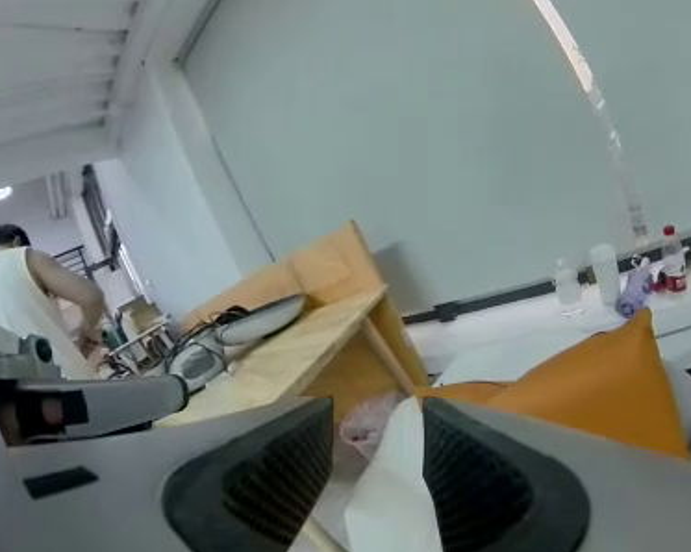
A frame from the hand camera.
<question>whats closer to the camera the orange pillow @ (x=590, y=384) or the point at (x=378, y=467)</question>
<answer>The orange pillow @ (x=590, y=384).</answer>
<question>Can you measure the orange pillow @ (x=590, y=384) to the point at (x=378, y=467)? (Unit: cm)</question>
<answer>I get 54.2 centimetres.</answer>
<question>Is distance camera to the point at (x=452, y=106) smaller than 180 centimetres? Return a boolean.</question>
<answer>true</answer>
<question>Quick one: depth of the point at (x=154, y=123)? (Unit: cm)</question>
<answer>157.3 centimetres.</answer>
